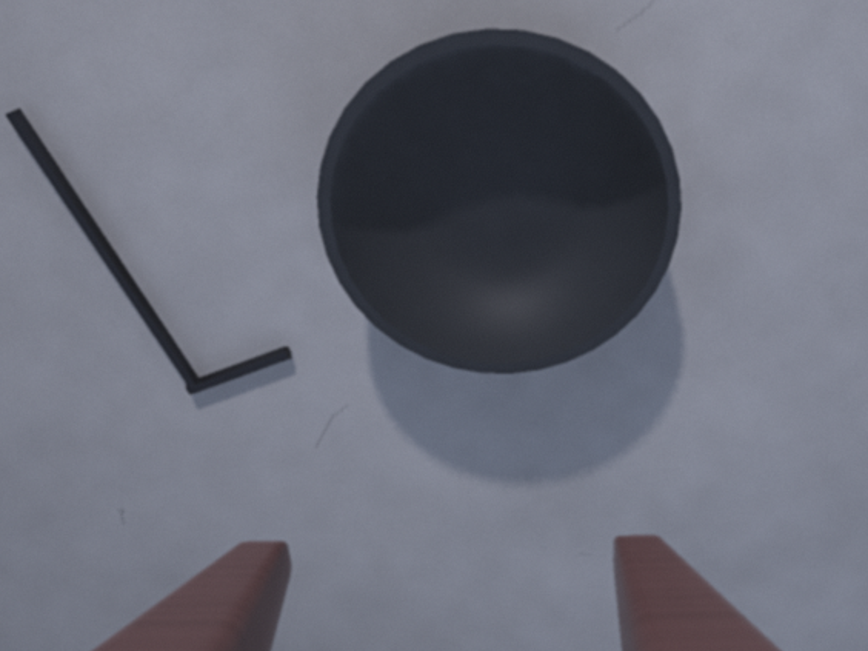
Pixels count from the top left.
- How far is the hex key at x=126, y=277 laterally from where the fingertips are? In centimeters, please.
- Left: 9.5 centimeters.
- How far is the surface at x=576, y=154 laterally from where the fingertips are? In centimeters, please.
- Right: 2.1 centimeters.
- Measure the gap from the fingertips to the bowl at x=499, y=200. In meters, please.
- 0.125 meters.
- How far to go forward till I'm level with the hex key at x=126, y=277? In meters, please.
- 0.124 meters.
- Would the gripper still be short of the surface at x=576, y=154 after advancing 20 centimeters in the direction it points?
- No.
